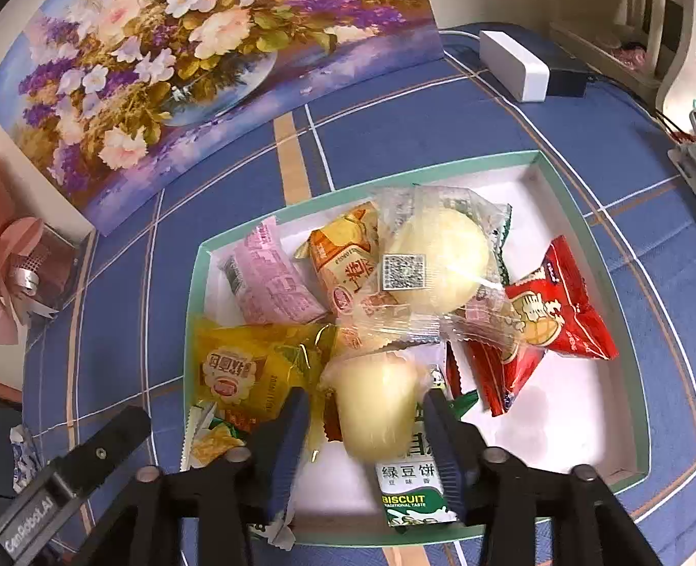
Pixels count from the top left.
(1) Is the yellow pack at column 250, row 366 or is the pale yellow jelly cup at column 376, row 412 the farther one from the camera?
Solution: the yellow pack
(2) For my depth test, please say which of the green biscuit pack at column 414, row 489 and the shallow green-rimmed tray at column 562, row 197 is the farther object.
Solution: the shallow green-rimmed tray
(3) Tell me how far into the scene the white box at column 514, row 64 sits, measured from the camera. (Unit: centimetres)
Solution: 22.7cm
